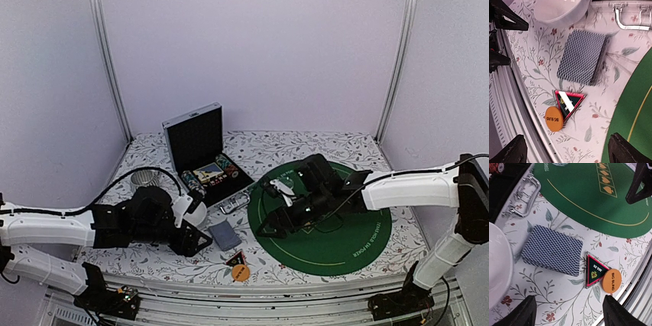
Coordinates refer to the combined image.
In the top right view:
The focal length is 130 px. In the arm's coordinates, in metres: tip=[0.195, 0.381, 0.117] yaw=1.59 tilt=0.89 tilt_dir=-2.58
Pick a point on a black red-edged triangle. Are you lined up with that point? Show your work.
Black red-edged triangle: pixel (568, 102)
Going straight down, the gripper lands at: (607, 125)
Error right in the image ≈ -0.066 m
Error up in the image ≈ 0.042 m
Image right, in the arm's axes = (cos(yaw), sin(yaw)) = (cos(1.59), sin(1.59)) = (-0.019, 1.000)
Image up, in the arm's axes = (-sin(yaw), cos(yaw)) = (-1.000, -0.019)
Move = error right × image right + error up × image up = -0.066 × (-0.019, 1.000) + 0.042 × (-1.000, -0.019) = (-0.041, -0.067) m
Target = tip + move = (0.195, 0.381) + (-0.041, -0.067) = (0.154, 0.314) m
Length of the move = √((-0.041)² + (-0.067)²) = 0.079 m
Lined up (within 0.02 m)? 0.079 ≥ 0.02, so no
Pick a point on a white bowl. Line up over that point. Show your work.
White bowl: pixel (561, 2)
Going straight down, the gripper lands at: (607, 125)
Error right in the image ≈ -0.064 m
Error up in the image ≈ 0.260 m
Image right, in the arm's axes = (cos(yaw), sin(yaw)) = (cos(1.59), sin(1.59)) = (-0.019, 1.000)
Image up, in the arm's axes = (-sin(yaw), cos(yaw)) = (-1.000, -0.019)
Move = error right × image right + error up × image up = -0.064 × (-0.019, 1.000) + 0.260 × (-1.000, -0.019) = (-0.259, -0.069) m
Target = tip + move = (0.195, 0.381) + (-0.259, -0.069) = (-0.064, 0.312) m
Length of the move = √((-0.259)² + (-0.069)²) = 0.268 m
Lined up before the move (within 0.02 m)? 0.268 ≥ 0.02, so no
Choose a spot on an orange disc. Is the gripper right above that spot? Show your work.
Orange disc: pixel (553, 119)
Going straight down, the gripper lands at: (607, 125)
Error right in the image ≈ -0.095 m
Error up in the image ≈ 0.013 m
Image right, in the arm's axes = (cos(yaw), sin(yaw)) = (cos(1.59), sin(1.59)) = (-0.019, 1.000)
Image up, in the arm's axes = (-sin(yaw), cos(yaw)) = (-1.000, -0.019)
Move = error right × image right + error up × image up = -0.095 × (-0.019, 1.000) + 0.013 × (-1.000, -0.019) = (-0.011, -0.095) m
Target = tip + move = (0.195, 0.381) + (-0.011, -0.095) = (0.184, 0.286) m
Length of the move = √((-0.011)² + (-0.095)²) = 0.096 m
Lined up (within 0.02 m)? 0.096 ≥ 0.02, so no
